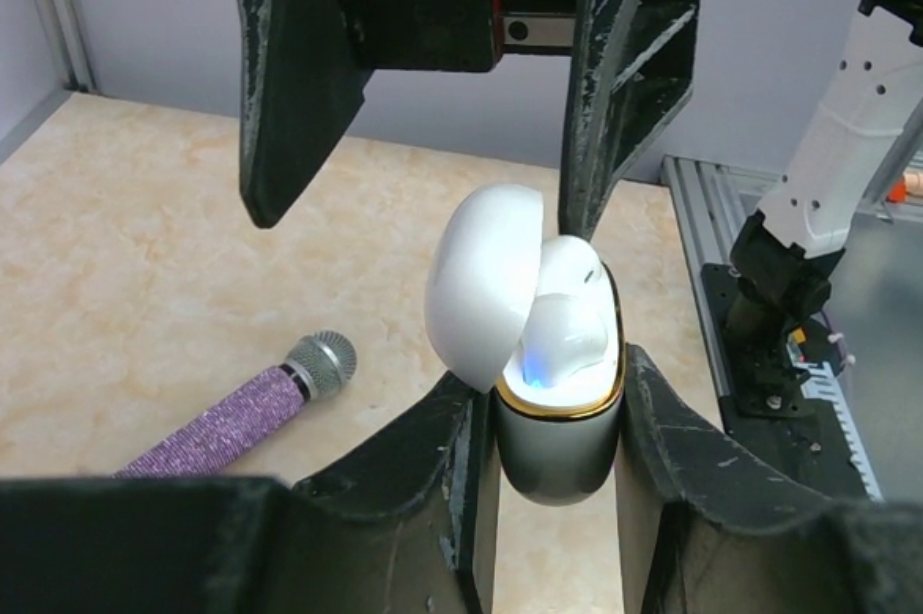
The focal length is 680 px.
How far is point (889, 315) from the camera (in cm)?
76.3
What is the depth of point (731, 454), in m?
0.093
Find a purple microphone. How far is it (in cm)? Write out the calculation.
Location: (315, 372)
Opposite edges: (224, 398), (257, 442)
Apparent size = sqrt((257 - 224)^2 + (442 - 398)^2) = 55 px
True size ≈ 4.0 cm
Distance from the camera = focal length * true size / apparent size = 680 * 4.0 / 55 = 49.5 cm
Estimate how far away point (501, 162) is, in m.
0.834
